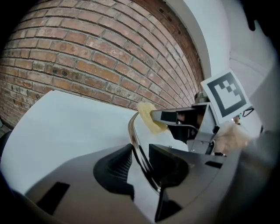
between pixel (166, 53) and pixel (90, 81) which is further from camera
Pixel (166, 53) lies farther out.

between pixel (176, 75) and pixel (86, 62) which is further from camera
Pixel (176, 75) lies farther out.

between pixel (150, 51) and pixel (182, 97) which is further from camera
Pixel (182, 97) lies farther out.

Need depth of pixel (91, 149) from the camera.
That's 10.9 cm.

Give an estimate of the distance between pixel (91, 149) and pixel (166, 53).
It's about 58.4 cm.

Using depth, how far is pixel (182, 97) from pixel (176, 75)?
32.0 cm

